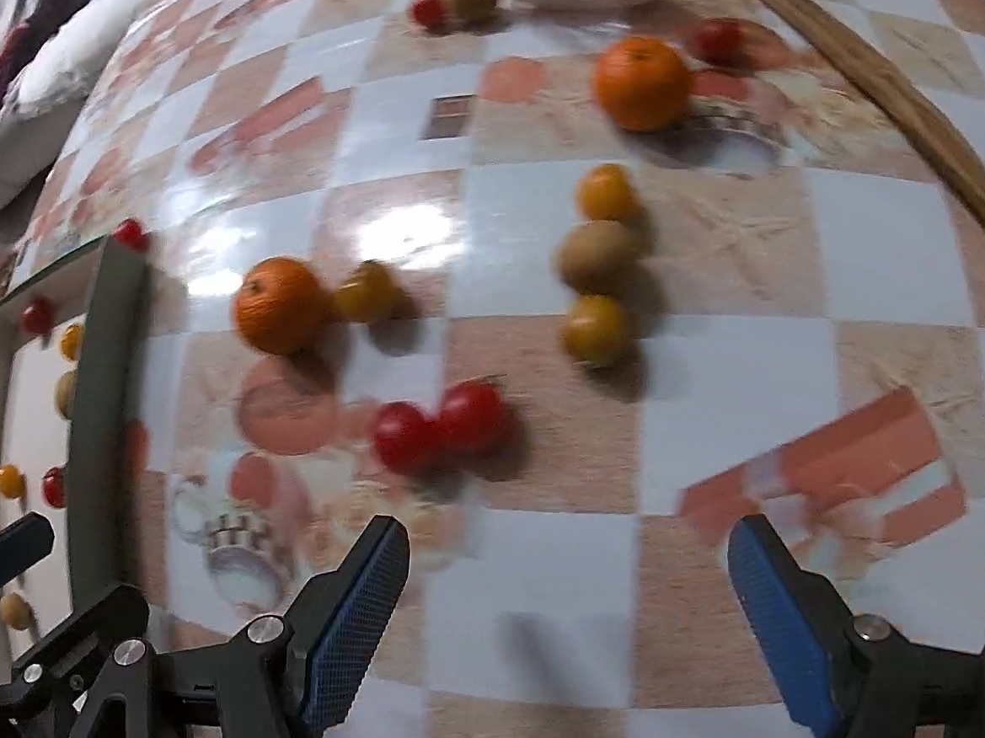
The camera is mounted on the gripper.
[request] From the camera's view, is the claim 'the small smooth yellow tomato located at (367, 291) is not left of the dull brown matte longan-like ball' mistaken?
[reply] yes
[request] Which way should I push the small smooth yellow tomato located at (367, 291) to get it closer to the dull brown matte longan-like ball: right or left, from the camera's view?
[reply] right
